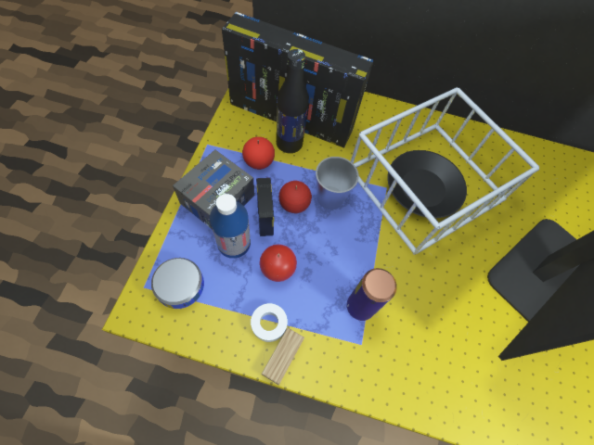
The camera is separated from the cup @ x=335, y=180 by 77.9 centimeters.
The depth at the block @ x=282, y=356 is 62.7 centimeters.
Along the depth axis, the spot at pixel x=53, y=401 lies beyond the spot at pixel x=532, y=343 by 63.2 centimeters.
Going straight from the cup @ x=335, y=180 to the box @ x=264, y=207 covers 17.9 centimeters.
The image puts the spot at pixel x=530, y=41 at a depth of 82.7 centimeters.
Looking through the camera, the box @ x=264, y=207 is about 67.9 centimeters away.
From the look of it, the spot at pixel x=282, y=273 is 65.6 centimeters from the camera.
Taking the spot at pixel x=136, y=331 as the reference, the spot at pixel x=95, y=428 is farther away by 47.1 centimeters.
